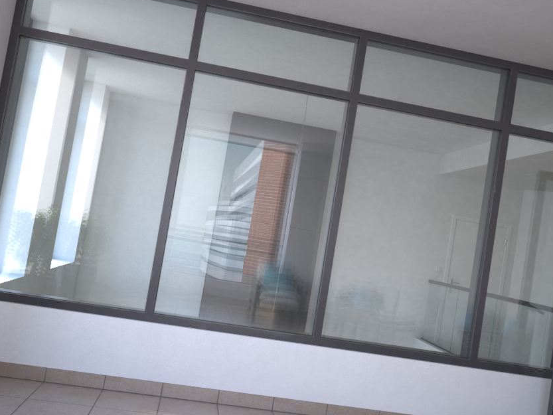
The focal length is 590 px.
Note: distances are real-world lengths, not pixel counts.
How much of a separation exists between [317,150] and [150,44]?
4.73ft

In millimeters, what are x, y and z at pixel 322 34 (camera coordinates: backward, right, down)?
(-4461, 346, -1304)

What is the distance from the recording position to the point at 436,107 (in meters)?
4.56

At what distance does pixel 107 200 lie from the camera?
165 inches

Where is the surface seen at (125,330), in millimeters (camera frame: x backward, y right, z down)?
(-4112, -1056, 860)

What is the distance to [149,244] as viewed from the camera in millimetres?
4219

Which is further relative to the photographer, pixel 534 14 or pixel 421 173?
pixel 421 173

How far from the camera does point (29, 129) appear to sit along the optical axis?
4140mm

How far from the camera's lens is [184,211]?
14.0 ft

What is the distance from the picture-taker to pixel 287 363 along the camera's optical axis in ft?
14.0

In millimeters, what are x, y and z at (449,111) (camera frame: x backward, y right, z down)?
(-4550, 1330, -737)

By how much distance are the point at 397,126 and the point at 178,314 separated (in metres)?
2.16

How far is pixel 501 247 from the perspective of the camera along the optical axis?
4.59m

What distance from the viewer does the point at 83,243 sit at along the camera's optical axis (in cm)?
416

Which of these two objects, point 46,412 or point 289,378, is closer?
point 46,412

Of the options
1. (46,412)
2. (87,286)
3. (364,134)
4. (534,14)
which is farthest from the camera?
(364,134)

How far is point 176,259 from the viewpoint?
4.24 m

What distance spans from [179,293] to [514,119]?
2.92m

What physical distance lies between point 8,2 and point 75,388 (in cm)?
266

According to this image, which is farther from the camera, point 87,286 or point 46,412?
point 87,286

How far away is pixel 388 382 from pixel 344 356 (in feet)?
1.30

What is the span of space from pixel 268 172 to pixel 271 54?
0.89 meters

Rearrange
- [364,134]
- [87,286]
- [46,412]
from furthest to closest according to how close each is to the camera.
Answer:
[364,134]
[87,286]
[46,412]
